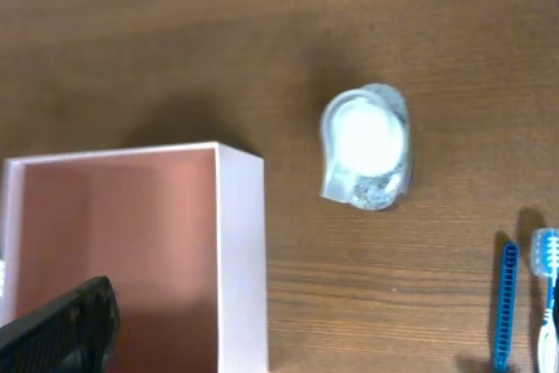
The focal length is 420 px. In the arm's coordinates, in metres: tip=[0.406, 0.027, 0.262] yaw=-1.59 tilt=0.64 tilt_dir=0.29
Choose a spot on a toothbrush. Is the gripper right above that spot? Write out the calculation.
Toothbrush: pixel (549, 238)
Going straight down, the gripper lands at: (391, 243)
Gap right in the image ≈ 0.117 m
Gap up in the image ≈ 0.005 m
Image right, in the arm's axes = (cos(yaw), sin(yaw)) = (cos(-1.59), sin(-1.59)) = (-0.019, -1.000)
Image up, in the arm's axes = (-sin(yaw), cos(yaw)) = (1.000, -0.019)
Move = gap right × image right + gap up × image up = 0.117 × (-0.019, -1.000) + 0.005 × (1.000, -0.019) = (0.003, -0.117) m
Target = tip + move = (0.406, 0.027) + (0.003, -0.117) = (0.409, -0.090) m
Length of the move = √(0.003² + (-0.117)²) = 0.117 m
Lined up (within 0.02 m)? 0.117 ≥ 0.02, so no
